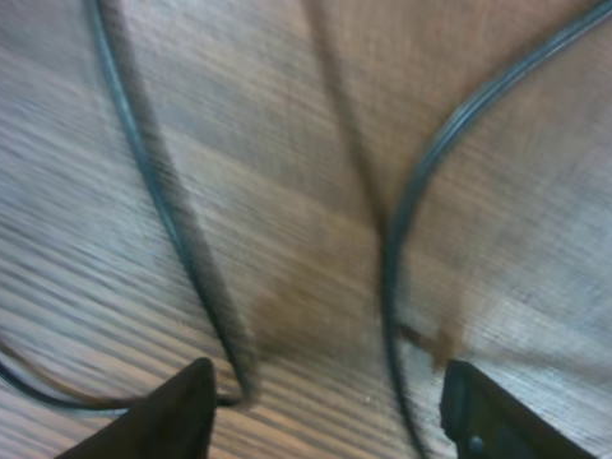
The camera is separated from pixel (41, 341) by 0.124 m.
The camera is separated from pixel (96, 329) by 0.118 m.
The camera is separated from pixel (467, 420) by 0.080 m.
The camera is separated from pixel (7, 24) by 0.088 m.
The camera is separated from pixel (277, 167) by 0.089 m.
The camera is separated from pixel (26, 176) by 0.102 m.
